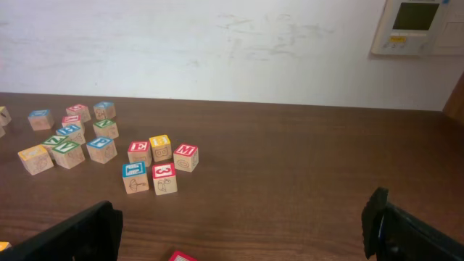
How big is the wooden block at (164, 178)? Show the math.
Real size ≈ 3.9 cm
Edges: (163, 164), (166, 192)
Size in pixels = sqrt((166 - 163)^2 + (192 - 164)^2) = 28 px
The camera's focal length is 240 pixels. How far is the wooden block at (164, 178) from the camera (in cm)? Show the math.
Depth = focal length * real size / size in pixels = 240 * 3.9 / 28 = 33.4 cm
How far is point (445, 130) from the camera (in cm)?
53.6
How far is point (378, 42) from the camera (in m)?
0.538
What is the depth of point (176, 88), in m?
0.616
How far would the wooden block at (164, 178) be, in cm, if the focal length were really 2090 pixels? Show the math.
Depth = focal length * real size / size in pixels = 2090 * 3.9 / 28 = 291.1 cm
